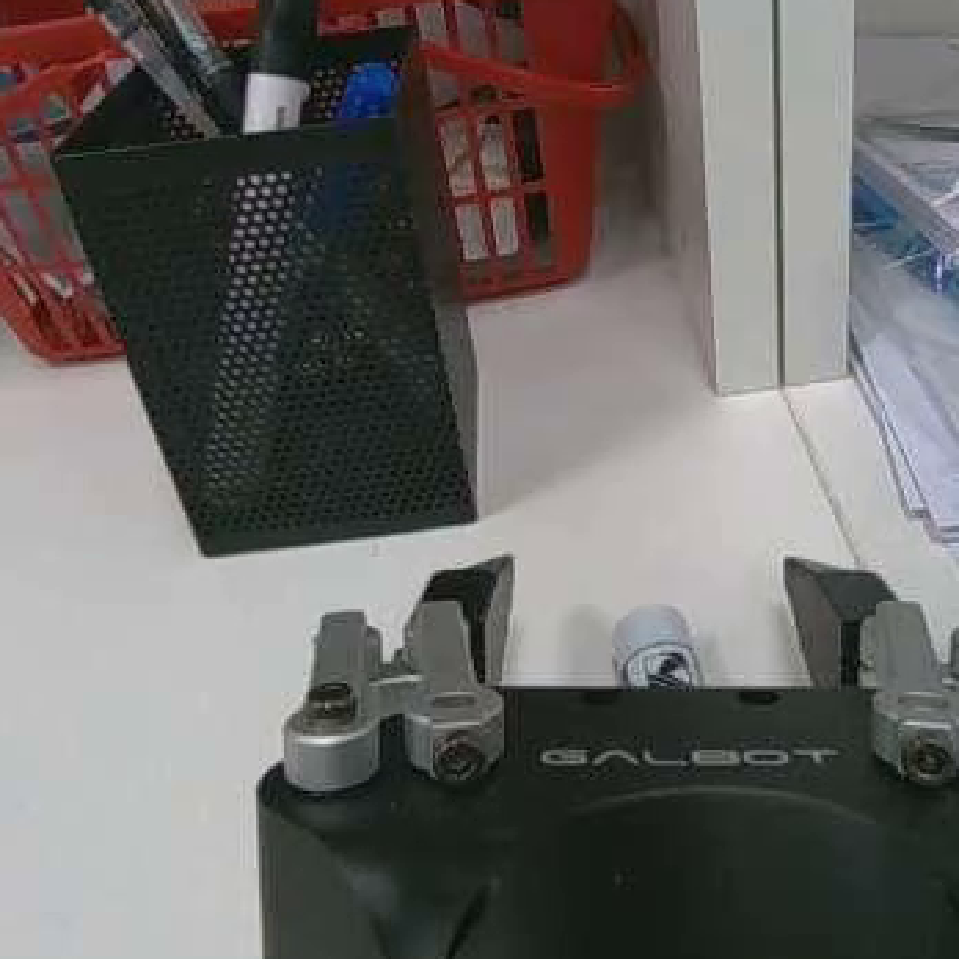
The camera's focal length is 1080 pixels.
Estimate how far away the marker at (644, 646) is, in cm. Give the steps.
Real size ≈ 1.6 cm
Endpoints: (613, 646), (693, 646)
Size in the image = 693 − 613 = 80 px
Distance from the camera = focal length × real size / size in the image = 1080 × 1.6 / 80 = 21.6 cm
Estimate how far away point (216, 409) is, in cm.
25.1
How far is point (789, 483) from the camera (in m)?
0.276
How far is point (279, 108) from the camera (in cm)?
25.8
